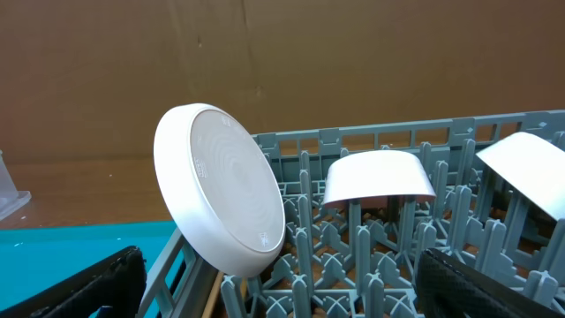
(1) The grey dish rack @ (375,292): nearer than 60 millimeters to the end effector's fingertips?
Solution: no
